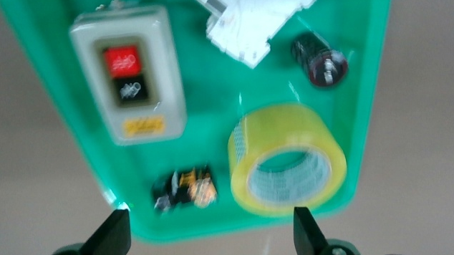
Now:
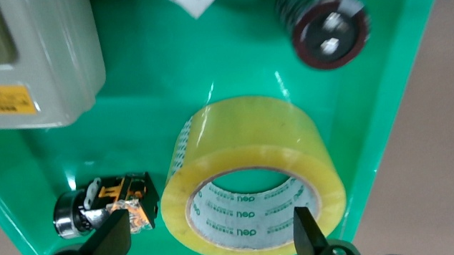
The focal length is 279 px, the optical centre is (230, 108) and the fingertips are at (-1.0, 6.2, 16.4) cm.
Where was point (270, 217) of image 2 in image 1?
[297, 180]
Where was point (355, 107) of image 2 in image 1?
[346, 106]
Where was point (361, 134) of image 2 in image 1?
[351, 123]
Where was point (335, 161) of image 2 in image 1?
[337, 139]
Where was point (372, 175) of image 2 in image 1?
[362, 147]
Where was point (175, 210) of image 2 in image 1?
[240, 184]
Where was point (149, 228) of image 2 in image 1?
[215, 202]
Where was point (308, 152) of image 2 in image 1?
[320, 137]
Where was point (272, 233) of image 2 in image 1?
[300, 190]
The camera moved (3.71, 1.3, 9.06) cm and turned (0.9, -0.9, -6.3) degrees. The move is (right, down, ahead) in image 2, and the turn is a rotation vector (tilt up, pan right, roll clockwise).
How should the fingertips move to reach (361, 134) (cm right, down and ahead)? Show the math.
In image 1: (351, 123)
Lens distortion: small
With the camera's turn undone = (351, 123) rotated by (-0.9, 0.9, 6.3) degrees = (354, 141)
Disparity in x = 354 - 361 = -7 px, too small to triangulate
Depth ≈ 16.4 cm
Right of the camera = (x - centre x) * depth / focal length = (361 - 230) * 16.4 / 279 = 7.7 cm
Down from the camera = (y - centre y) * depth / focal length = (134 - 108) * 16.4 / 279 = 1.5 cm
Offset = (right, down, depth) - fingertips = (7.7, 1.5, 16.4) - (-1.0, 6.2, 16.4) = (8.7, -4.7, 0.0) cm
Between the fingers? no
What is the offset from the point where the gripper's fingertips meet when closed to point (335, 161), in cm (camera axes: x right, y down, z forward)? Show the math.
In image 1: (337, 139)
Lens distortion: small
With the camera's turn undone = (337, 139) rotated by (-0.9, 0.9, 6.3) degrees = (338, 156)
Disparity in y = 156 - 161 = -5 px, too small to triangulate
Depth ≈ 19.4 cm
Right of the camera = (x - centre x) * depth / focal length = (335 - 230) * 19.4 / 279 = 7.3 cm
Down from the camera = (y - centre y) * depth / focal length = (161 - 108) * 19.4 / 279 = 3.7 cm
Offset = (right, down, depth) - fingertips = (7.3, 3.7, 19.4) - (-1.0, 6.2, 16.4) = (8.3, -2.5, 3.0) cm
Between the fingers? no
